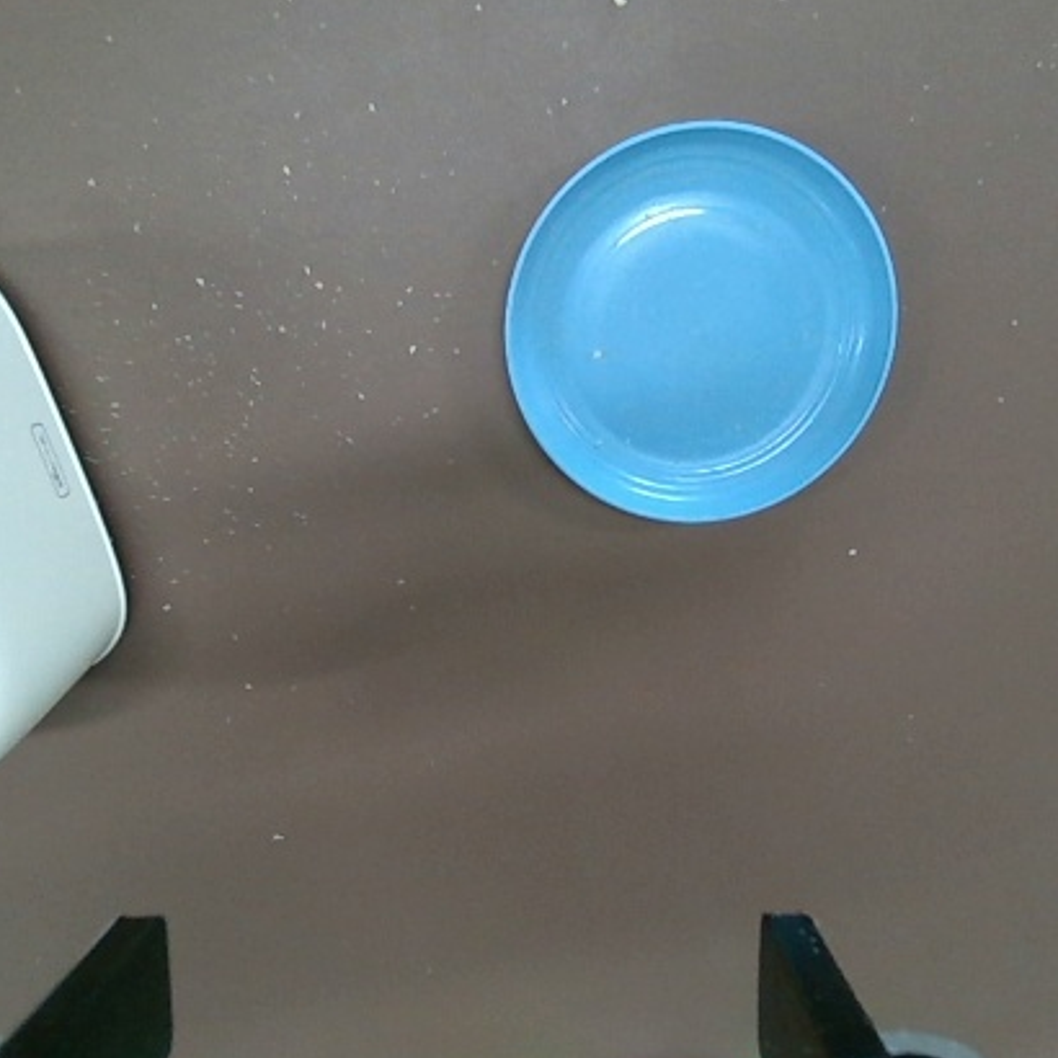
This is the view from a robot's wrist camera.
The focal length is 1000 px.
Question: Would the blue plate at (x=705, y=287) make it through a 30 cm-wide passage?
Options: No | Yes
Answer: Yes

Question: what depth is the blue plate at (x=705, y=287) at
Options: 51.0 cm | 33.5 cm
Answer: 51.0 cm

